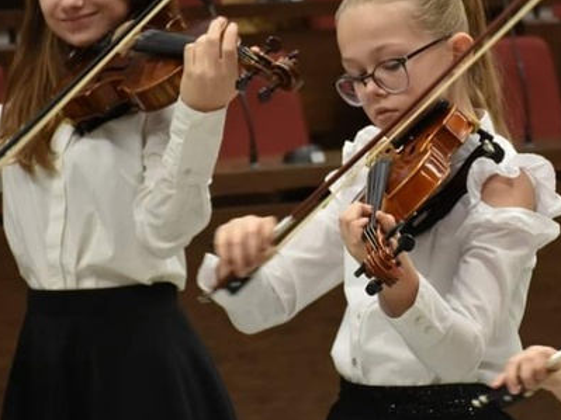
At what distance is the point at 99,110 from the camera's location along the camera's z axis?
14.1 feet

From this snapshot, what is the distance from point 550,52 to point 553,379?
5704mm

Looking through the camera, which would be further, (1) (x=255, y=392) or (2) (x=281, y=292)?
(1) (x=255, y=392)

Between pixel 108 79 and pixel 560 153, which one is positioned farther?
pixel 560 153

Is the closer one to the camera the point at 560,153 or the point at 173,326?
the point at 173,326

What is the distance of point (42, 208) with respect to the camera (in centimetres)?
433

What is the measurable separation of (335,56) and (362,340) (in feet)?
15.7

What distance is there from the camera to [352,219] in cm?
320

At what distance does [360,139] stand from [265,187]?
253 cm

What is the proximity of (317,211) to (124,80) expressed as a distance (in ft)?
3.11

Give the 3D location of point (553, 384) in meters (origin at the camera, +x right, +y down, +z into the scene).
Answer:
(0.25, 0.16, 3.27)

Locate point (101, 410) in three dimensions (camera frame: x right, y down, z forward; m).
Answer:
(-0.21, 0.24, 4.34)

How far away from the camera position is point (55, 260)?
4.28 meters

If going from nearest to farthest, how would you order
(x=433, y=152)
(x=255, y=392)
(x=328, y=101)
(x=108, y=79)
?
1. (x=433, y=152)
2. (x=108, y=79)
3. (x=255, y=392)
4. (x=328, y=101)

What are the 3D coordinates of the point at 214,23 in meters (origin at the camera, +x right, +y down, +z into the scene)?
(-0.07, -0.20, 3.85)

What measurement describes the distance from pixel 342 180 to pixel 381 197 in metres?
0.33

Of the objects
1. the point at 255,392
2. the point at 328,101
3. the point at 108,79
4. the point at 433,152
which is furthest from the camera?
the point at 328,101

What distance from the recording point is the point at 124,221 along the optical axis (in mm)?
4292

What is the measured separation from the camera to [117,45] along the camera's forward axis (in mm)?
3998

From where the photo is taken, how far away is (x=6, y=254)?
6.09 m

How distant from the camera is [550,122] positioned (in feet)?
27.7

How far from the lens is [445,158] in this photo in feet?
11.1

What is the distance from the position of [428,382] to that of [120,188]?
727 millimetres
